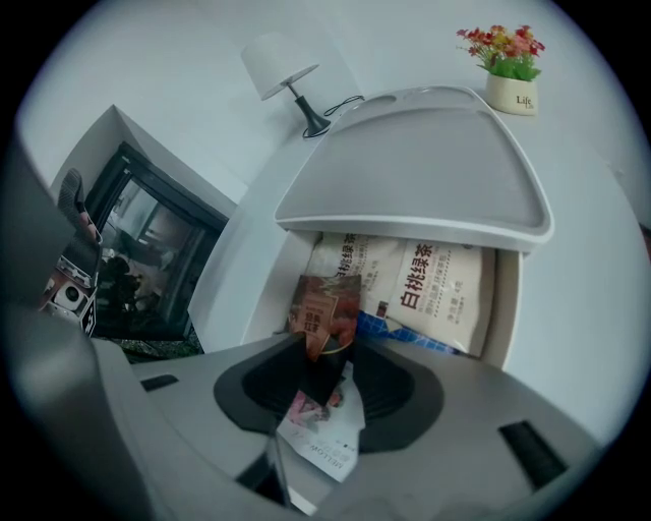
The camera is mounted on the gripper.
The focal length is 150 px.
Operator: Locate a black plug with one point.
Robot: Not in view.
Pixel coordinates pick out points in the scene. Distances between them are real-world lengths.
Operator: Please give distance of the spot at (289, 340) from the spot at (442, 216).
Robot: Approx. 4.4 inches.
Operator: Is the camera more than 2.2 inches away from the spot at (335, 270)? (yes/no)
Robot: Yes.
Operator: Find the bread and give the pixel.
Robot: Not in this picture.
